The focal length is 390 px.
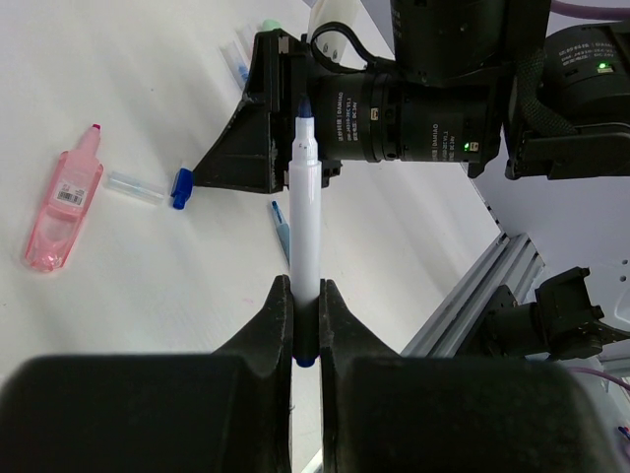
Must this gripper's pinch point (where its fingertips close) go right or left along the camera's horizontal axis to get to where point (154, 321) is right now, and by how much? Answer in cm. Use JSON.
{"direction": "left", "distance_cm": 10.8}

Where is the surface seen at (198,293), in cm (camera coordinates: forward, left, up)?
(28.5, 8.8, -3.9)

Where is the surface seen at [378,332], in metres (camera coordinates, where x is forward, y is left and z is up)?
(0.390, -0.063, -0.094)

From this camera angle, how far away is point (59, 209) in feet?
0.77

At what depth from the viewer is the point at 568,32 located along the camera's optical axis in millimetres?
214

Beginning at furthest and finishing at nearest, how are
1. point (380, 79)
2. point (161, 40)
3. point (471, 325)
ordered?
1. point (471, 325)
2. point (161, 40)
3. point (380, 79)

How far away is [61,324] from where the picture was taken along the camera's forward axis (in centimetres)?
22.4

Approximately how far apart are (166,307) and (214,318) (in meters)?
0.04

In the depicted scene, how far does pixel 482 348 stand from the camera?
0.48 metres

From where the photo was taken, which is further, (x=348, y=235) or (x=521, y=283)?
(x=521, y=283)

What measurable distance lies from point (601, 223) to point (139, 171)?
73.9cm

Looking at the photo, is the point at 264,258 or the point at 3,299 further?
the point at 264,258

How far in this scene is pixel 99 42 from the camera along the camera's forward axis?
1.031 feet

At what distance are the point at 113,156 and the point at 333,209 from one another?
0.715 feet

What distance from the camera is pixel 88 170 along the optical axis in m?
0.26

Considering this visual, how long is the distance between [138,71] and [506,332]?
497 millimetres

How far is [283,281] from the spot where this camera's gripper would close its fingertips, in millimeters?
16

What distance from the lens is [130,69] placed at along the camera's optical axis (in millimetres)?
323

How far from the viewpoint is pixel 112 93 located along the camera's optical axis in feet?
1.00

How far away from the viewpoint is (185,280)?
28.3 cm

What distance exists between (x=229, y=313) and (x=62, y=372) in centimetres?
26.9

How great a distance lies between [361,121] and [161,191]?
0.541ft

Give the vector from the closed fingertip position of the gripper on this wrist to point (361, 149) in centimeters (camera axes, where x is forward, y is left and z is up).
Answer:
(9.3, -3.0, 7.6)

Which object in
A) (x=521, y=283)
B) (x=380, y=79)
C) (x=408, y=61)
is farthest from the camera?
(x=521, y=283)

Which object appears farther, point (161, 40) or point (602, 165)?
point (161, 40)

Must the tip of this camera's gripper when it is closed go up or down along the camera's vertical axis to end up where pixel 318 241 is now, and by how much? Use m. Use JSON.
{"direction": "up", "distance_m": 0.019}

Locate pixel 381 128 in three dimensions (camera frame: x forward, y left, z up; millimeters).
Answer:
(229, -39, 67)
